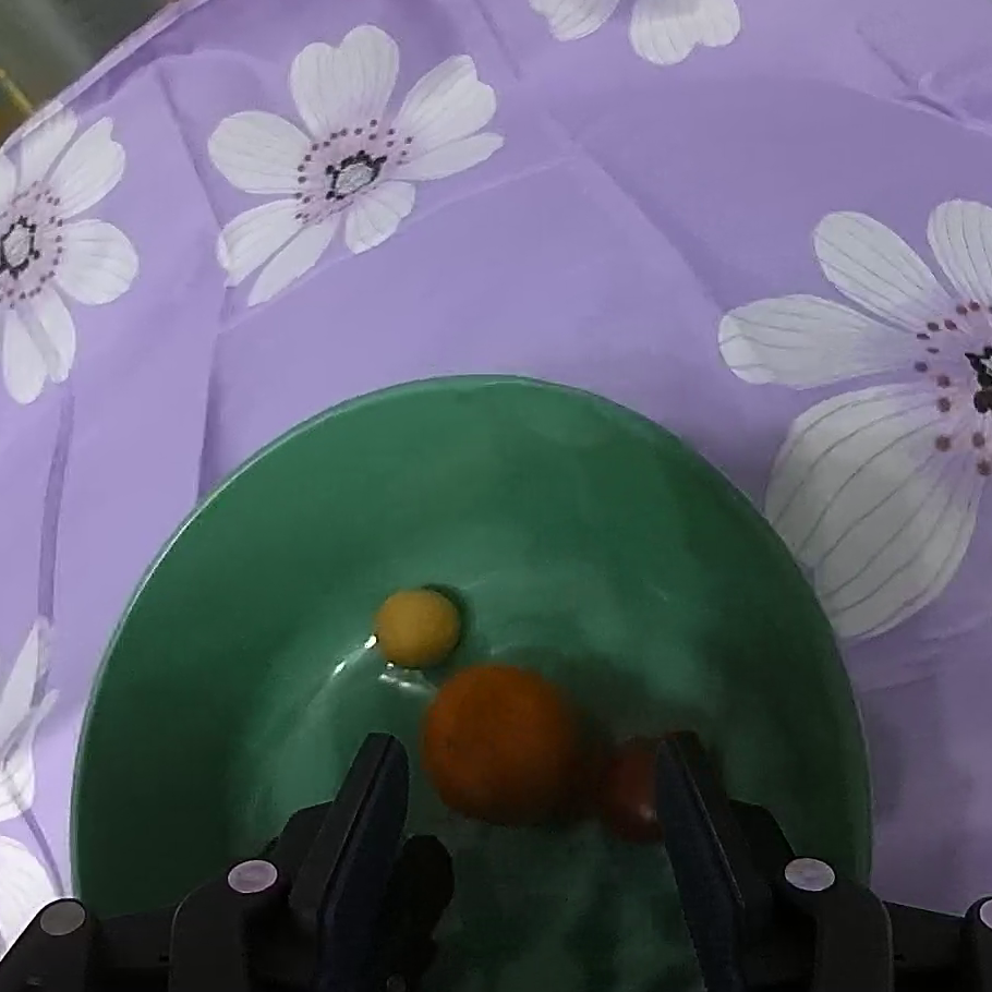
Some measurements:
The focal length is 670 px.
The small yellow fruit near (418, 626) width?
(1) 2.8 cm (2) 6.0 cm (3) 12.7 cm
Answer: 1
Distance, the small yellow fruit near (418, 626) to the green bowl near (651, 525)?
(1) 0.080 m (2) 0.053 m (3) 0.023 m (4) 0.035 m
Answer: 1
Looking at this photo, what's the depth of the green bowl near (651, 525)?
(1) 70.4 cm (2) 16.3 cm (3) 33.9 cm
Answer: 2
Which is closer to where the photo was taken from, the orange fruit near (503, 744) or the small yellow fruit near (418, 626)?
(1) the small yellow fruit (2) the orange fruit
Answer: 2
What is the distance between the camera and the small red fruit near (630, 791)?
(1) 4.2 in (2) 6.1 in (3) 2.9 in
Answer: 2
